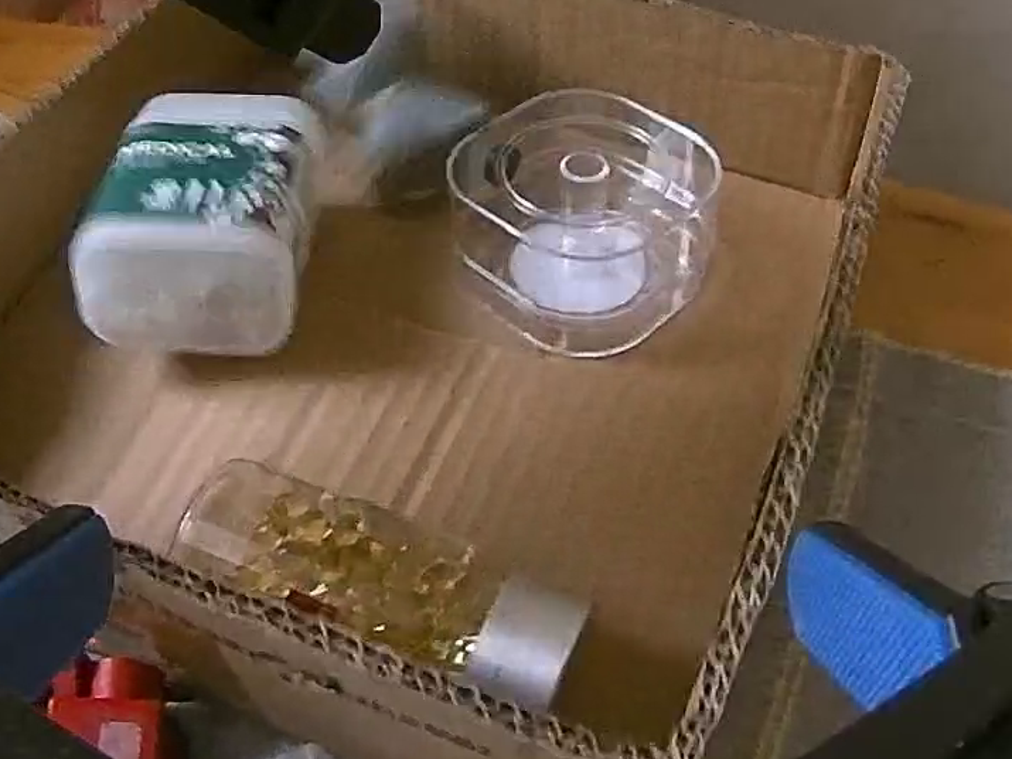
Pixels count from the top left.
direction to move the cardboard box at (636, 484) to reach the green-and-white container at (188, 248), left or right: left
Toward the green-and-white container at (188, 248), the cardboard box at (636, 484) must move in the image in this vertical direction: up.
